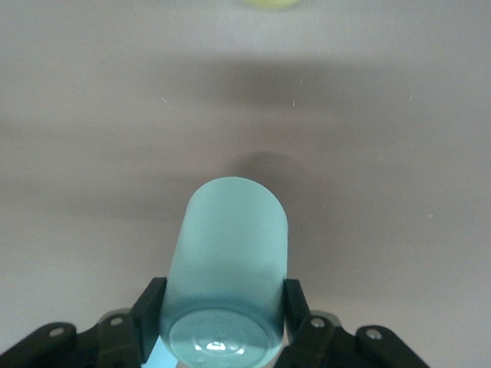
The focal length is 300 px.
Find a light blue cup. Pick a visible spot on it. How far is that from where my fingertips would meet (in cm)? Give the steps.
Where the fingertips would meet: pixel (227, 293), depth ≈ 16.4 cm
Light blue cup: pixel (222, 314), depth ≈ 11.9 cm
Ahead = object depth − fingertip depth = 11.9 − 16.4 = -4.5 cm
Right of the fingertips ≈ 0.1 cm
Down from the fingertips ≈ -0.8 cm
Total distance = √(ahead² + right² + down²) = √((-4.5)² + 0.1² + (-0.8)²) = 4.6 cm
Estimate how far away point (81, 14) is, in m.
0.228
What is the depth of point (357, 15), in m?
0.213
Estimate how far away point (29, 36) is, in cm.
23.9
